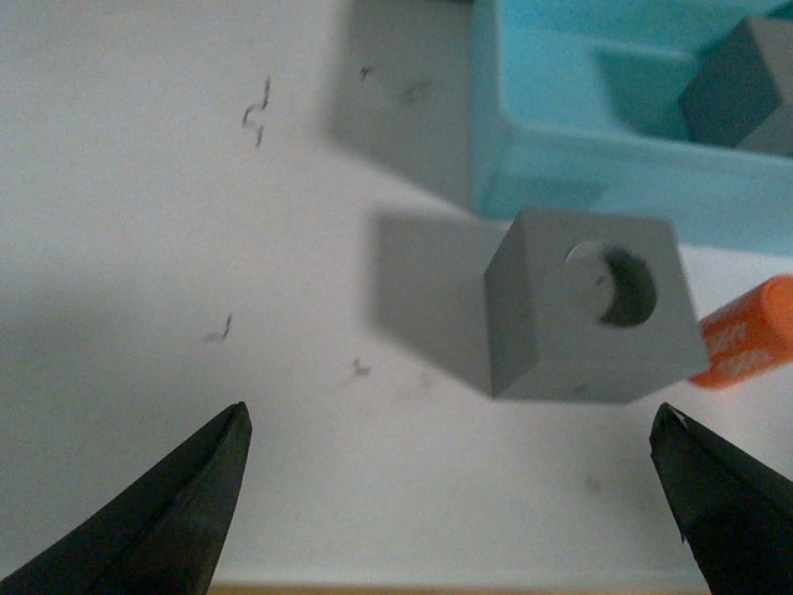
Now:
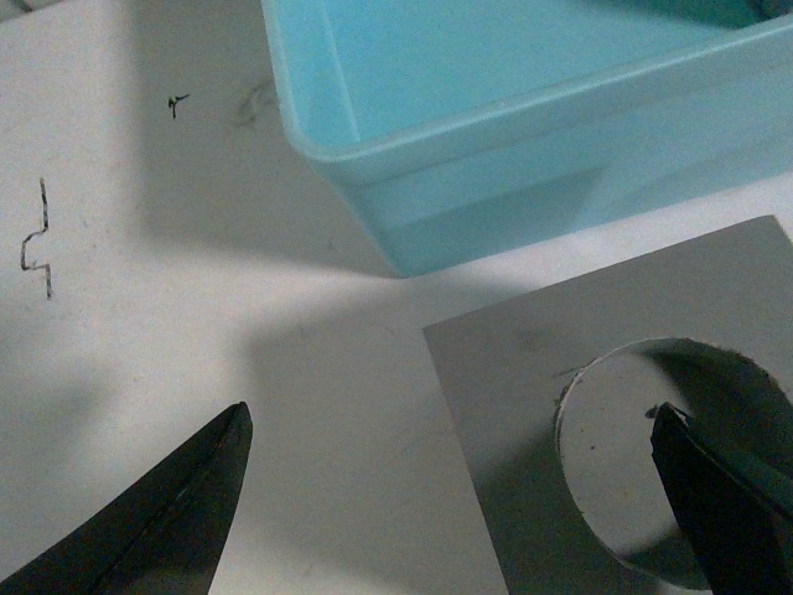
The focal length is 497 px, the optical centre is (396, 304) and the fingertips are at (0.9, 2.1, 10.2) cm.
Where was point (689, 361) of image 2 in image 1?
[620, 265]
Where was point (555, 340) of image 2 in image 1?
[574, 230]
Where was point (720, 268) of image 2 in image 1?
[645, 229]
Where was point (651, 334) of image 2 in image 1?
[611, 241]
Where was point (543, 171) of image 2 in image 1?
[586, 176]
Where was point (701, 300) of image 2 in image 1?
[635, 237]
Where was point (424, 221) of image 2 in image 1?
[522, 176]
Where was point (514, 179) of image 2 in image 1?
[574, 174]
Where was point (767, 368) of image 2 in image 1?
[649, 269]
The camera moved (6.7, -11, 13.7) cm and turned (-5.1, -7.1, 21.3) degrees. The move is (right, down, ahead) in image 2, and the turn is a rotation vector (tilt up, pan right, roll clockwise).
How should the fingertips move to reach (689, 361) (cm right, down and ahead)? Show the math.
Same point in image 1: (620, 265)
Lens distortion: small
Without the rotation = (620, 265) rotated by (5.1, 7.1, -21.3) degrees = (661, 119)
Shift in y = 119 - 361 = -242 px
Pixels from centre = 119 - 304 = -185 px
Depth = (focal length * move down - pixels from centre * move ahead) / shift = (497 * (-11) - (-185) * 13.7) / (-242) = (-5467 - (-2534.5)) / (-242) = -2932.5 / (-242) = 12.1 cm
Right of the camera = (x - centre x) * depth / focal length = (689 - 396) * 12.1 / 497 = 7.1 cm
Down from the camera = (y - centre y) * depth / focal length = (361 - 304) * 12.1 / 497 = 1.4 cm
Offset = (right, down, depth) - fingertips = (7.1, 1.4, 12.1) - (0.9, 2.1, 10.2) = (6.2, -0.7, 1.9) cm
Between the fingers? no
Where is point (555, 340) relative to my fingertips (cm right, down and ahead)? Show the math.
Same point in image 1: (574, 230)
Lens distortion: small
Without the rotation = (574, 230) rotated by (5.1, 7.1, -21.3) degrees = (599, 104)
Shift in y = 104 - 340 = -236 px
Pixels from centre = 104 - 304 = -200 px
Depth = (focal length * move down - pixels from centre * move ahead) / shift = (497 * (-11) - (-200) * 13.7) / (-236) = (-5467 - (-2740)) / (-236) = -2727 / (-236) = 11.6 cm
Right of the camera = (x - centre x) * depth / focal length = (555 - 396) * 11.6 / 497 = 3.7 cm
Down from the camera = (y - centre y) * depth / focal length = (340 - 304) * 11.6 / 497 = 0.8 cm
Offset = (right, down, depth) - fingertips = (3.7, 0.8, 11.6) - (0.9, 2.1, 10.2) = (2.8, -1.3, 1.4) cm
Between the fingers? no
